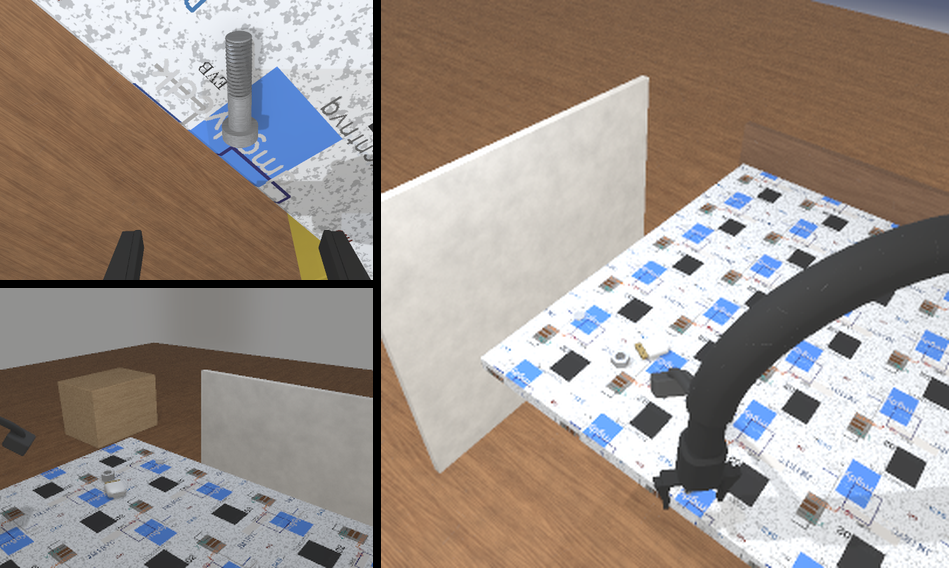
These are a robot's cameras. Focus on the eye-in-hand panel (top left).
How far must I push the gripper forward so the fingertips line up with the bolt? Tell me briefly.
19 mm ahead.
If I wanted my jaws lined up with the bolt, how far would I slide sideways? Answer in a sentence.
It's 1 mm right.
